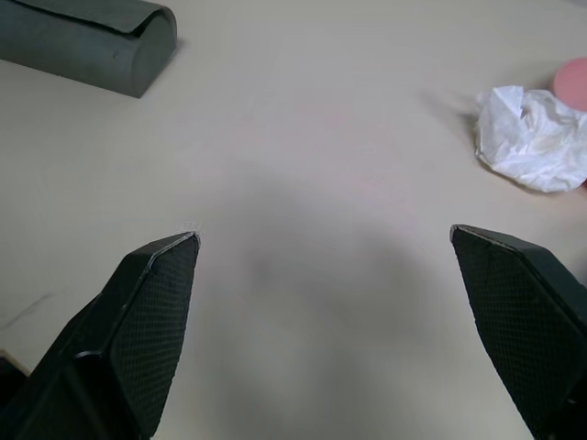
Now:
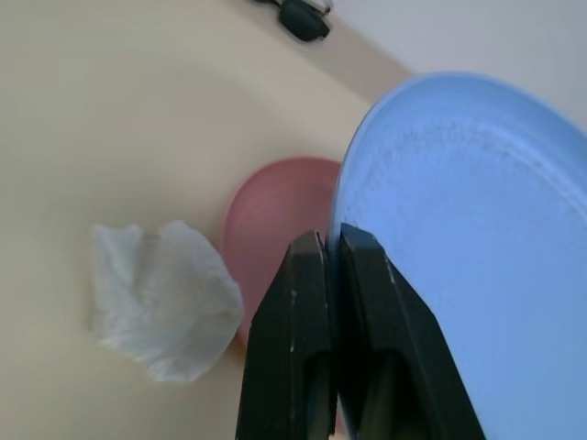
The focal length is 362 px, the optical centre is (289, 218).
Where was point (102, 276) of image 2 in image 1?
[488, 122]
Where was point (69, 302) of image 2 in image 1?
[457, 147]
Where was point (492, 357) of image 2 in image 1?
out of view
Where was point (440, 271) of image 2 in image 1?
out of view
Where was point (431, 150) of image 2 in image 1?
out of view
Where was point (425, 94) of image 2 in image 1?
out of view
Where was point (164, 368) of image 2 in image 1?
[546, 182]
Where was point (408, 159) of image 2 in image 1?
out of view
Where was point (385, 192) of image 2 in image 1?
out of view
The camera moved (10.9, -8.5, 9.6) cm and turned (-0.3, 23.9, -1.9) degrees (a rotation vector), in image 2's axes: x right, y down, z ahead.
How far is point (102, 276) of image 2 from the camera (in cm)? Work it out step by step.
Same point in image 1: (488, 122)
Lens distortion: small
With the camera's turn undone = (488, 122) rotated by (0.3, -23.9, 1.9) degrees = (323, 135)
Disparity in x = 323 - 102 = 221 px
Pixels from centre = 323 - 289 = 34 px
Depth = (focal length × move right - pixels from centre × move ahead) / disparity = (362 × 10.9 - 34 × 9.6) / 221 = (3945.8 - 326.4) / 221 = 3619.4 / 221 = 16.4 cm
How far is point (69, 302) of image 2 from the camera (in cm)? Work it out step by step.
Same point in image 1: (457, 147)
Lens distortion: small
With the camera's turn undone = (457, 147) rotated by (0.3, -23.9, 1.9) degrees = (297, 154)
Disparity in x = 297 - 69 = 228 px
Pixels from centre = 297 - 289 = 8 px
Depth = (focal length × move right - pixels from centre × move ahead) / disparity = (362 × 10.9 - 8 × 9.6) / 228 = (3945.8 - 76.8) / 228 = 3869 / 228 = 17.0 cm
